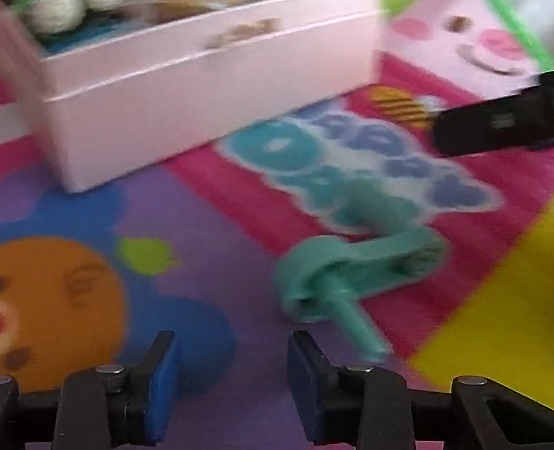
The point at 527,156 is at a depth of 27cm.
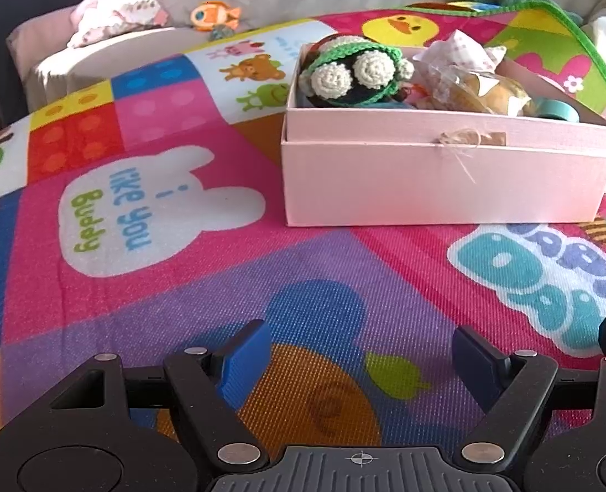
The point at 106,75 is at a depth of 110cm.
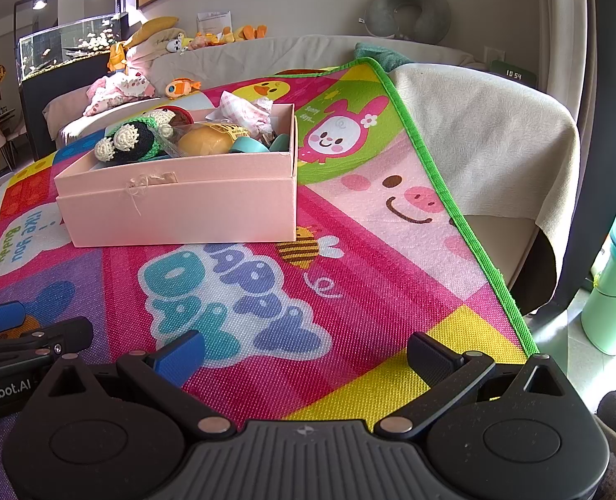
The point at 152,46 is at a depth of 147cm.
